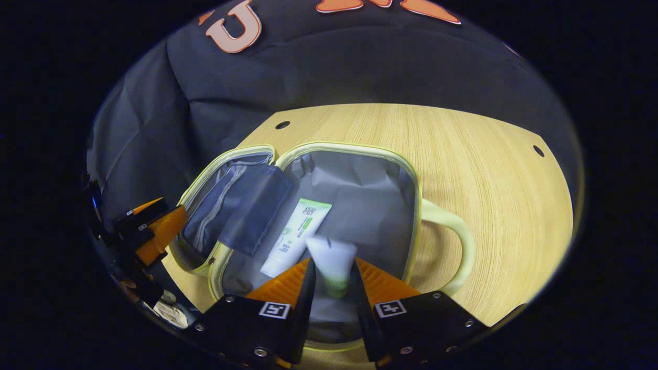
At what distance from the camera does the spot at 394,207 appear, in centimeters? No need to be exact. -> 23
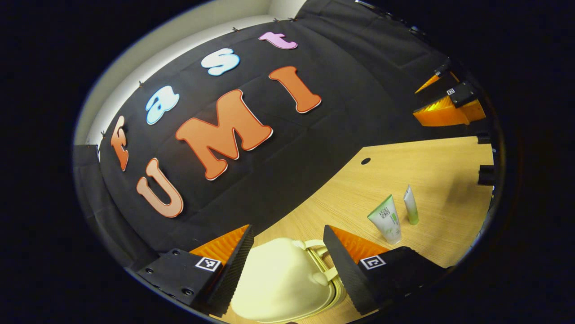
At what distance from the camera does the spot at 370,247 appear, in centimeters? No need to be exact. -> 8
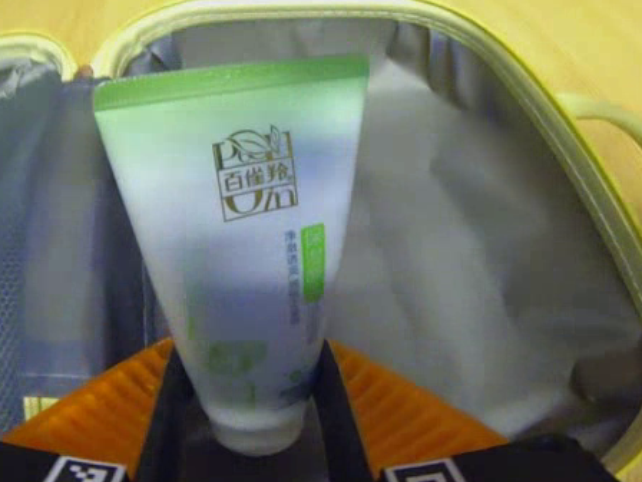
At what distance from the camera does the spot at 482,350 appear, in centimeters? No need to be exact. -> 20
